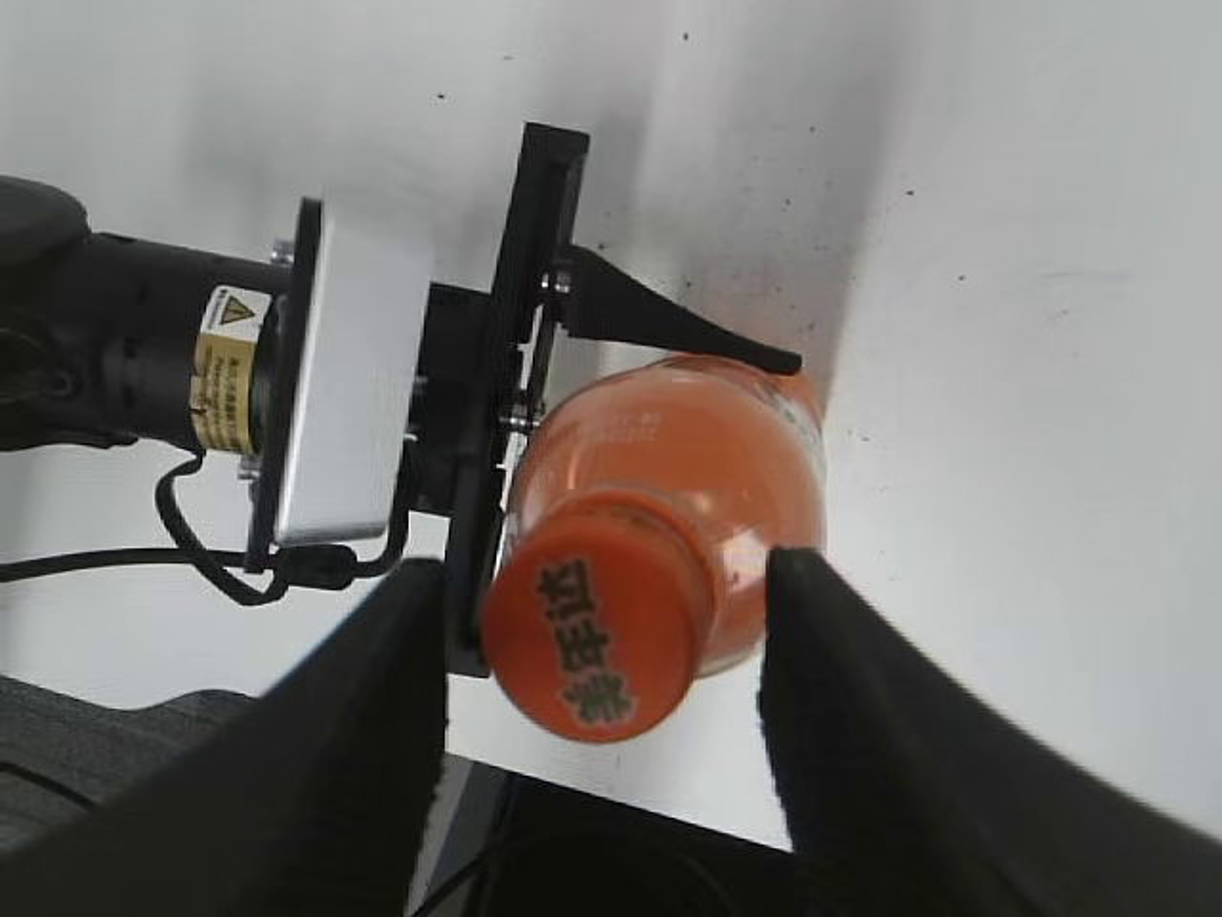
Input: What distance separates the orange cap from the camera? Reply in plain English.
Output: Roughly 12 cm from the viewpoint.
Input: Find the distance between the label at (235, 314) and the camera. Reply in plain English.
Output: 24 cm.
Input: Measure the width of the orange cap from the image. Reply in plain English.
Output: My estimate is 3 cm.
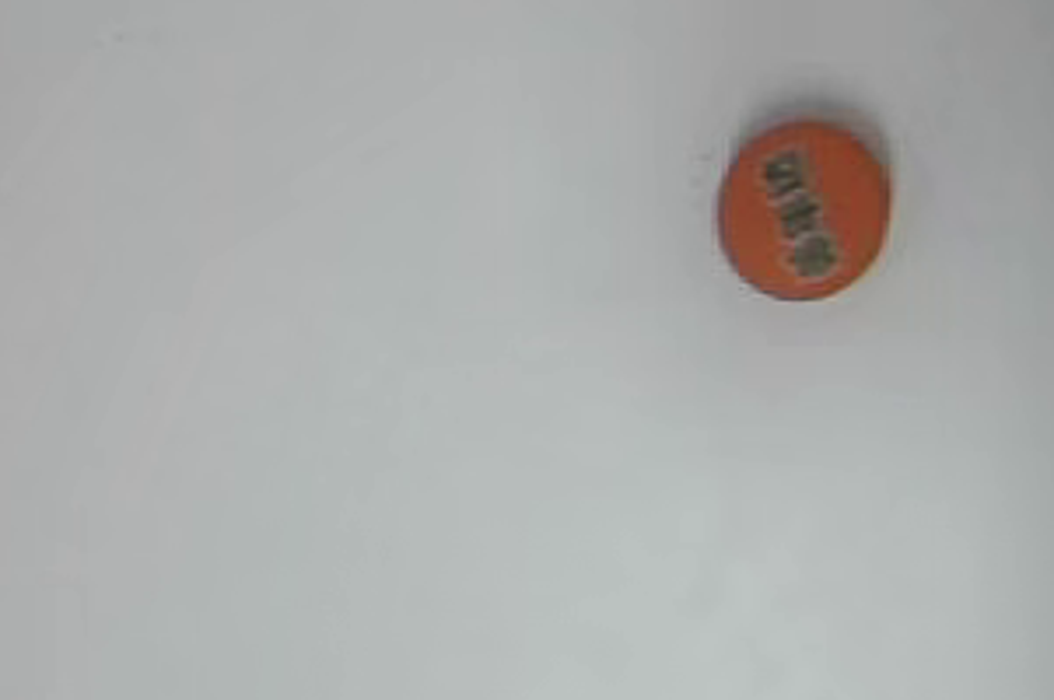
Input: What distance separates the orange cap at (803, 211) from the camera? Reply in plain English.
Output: Roughly 27 cm from the viewpoint.
